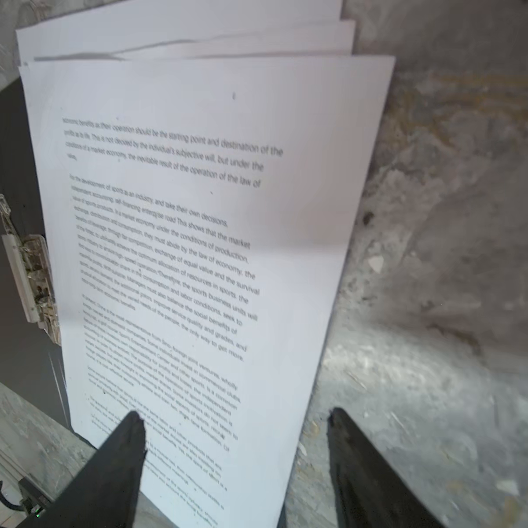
Question: Is the metal clip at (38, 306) beyond where the jaws end up after a 7 cm advance along their pointing direction?
Answer: Yes.

Question: Is the target, the paper at (203, 163), left or right of where the fingers are?
Answer: Left.

Question: Report the distance the paper at (203, 163) lies ahead of the fingertips along the gripper's heading. In cm, please.
Answer: 8.1 cm.

Question: To center the gripper on the metal clip, go left or right?
Answer: Left.

